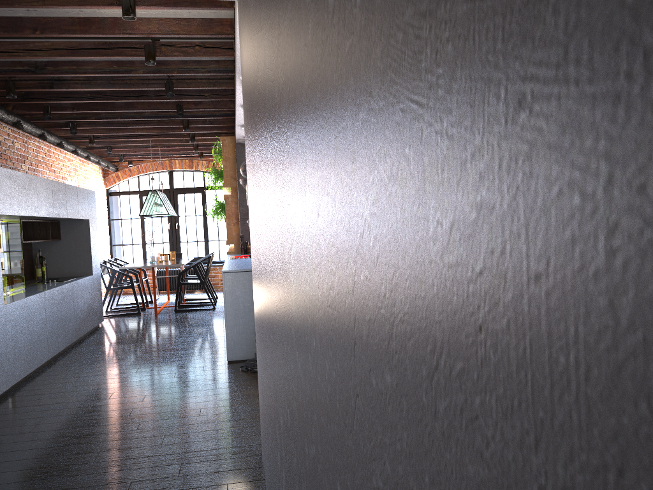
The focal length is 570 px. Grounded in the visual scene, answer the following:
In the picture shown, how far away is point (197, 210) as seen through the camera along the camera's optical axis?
47.5m

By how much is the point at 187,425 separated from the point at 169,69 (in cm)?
311

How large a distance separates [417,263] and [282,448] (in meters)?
1.08

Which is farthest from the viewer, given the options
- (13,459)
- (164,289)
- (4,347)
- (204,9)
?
(164,289)

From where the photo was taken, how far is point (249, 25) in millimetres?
1727

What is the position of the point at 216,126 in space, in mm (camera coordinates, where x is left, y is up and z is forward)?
(1575, 1746, 8095)

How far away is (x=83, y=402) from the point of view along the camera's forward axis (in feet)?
13.6

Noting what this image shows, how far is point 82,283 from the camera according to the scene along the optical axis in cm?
675

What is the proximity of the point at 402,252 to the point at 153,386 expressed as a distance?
15.0 ft

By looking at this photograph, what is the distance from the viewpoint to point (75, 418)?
3.78 meters

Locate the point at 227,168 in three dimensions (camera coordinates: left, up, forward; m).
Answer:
(1.42, 1.15, 8.12)

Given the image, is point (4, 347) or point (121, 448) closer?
point (121, 448)

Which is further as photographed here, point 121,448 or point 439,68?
point 121,448

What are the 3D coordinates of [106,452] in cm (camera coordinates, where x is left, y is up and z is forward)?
(124, -114, 319)

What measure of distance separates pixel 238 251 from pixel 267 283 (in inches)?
268

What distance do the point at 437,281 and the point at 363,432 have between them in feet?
0.61

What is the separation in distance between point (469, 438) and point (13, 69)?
219 inches

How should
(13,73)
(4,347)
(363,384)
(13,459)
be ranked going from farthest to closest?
(13,73), (4,347), (13,459), (363,384)

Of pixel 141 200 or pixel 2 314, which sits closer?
pixel 2 314

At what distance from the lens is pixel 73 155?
9234 mm

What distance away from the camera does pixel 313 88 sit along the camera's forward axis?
0.50 metres

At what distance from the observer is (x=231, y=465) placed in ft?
9.60

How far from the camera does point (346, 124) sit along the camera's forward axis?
365mm
